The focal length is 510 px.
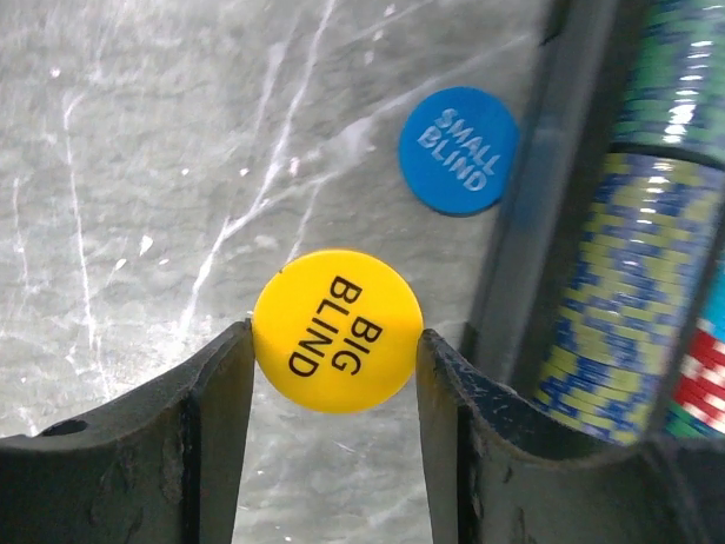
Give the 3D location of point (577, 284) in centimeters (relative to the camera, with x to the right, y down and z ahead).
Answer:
(7.1, 0.4, 16.8)

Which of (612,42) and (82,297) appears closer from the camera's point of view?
(612,42)

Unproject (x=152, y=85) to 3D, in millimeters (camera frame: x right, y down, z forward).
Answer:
(-81, -72, 195)

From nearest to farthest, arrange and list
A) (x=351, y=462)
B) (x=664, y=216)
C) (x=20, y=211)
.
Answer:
(x=664, y=216), (x=20, y=211), (x=351, y=462)

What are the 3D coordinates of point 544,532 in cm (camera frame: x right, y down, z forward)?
(1.9, 2.8, 5.3)

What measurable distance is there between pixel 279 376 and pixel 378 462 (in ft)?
0.333

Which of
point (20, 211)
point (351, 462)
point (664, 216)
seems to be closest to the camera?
point (664, 216)

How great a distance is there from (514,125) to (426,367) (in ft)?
0.422

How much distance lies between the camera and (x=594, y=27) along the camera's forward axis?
0.522 feet

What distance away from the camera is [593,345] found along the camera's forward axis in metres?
0.163

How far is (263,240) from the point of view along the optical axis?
209 mm

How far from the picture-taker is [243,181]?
0.671ft

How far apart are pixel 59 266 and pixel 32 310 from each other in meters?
0.022

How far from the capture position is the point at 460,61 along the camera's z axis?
8.10 inches

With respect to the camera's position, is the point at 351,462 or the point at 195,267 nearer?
the point at 195,267

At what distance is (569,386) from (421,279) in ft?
0.246

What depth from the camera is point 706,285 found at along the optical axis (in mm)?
175

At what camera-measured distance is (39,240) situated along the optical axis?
20.0cm

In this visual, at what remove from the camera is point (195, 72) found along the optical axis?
0.643 ft

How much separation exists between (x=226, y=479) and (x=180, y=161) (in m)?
0.135

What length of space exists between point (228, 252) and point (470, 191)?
10.2 centimetres

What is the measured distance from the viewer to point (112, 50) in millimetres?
192

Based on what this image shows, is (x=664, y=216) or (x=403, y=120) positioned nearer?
(x=664, y=216)
